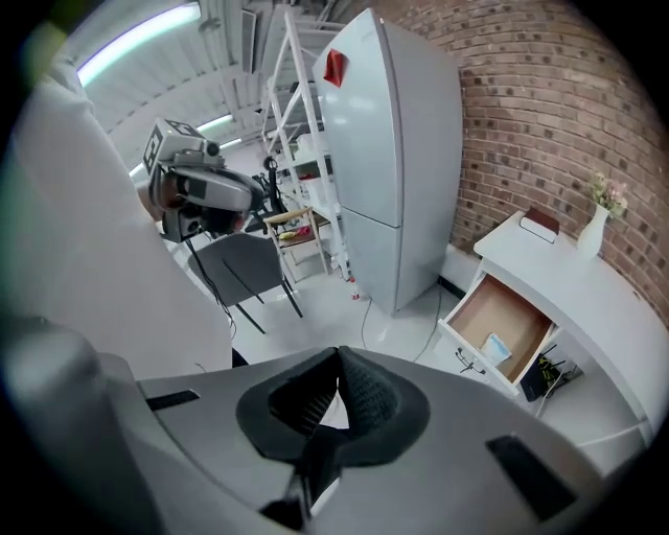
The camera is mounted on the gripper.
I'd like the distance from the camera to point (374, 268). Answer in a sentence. The camera is 105.6 cm from point (374, 268).
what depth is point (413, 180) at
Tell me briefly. Approximately 60.2 cm.
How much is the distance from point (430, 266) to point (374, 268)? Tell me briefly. About 45.8 cm apart.
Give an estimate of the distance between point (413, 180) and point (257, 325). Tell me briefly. Roughly 136.8 cm in a straight line.
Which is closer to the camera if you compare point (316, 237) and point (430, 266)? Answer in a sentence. Point (430, 266) sits closer.
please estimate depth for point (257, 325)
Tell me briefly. About 112.8 cm from the camera.
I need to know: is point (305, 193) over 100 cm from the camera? Yes.
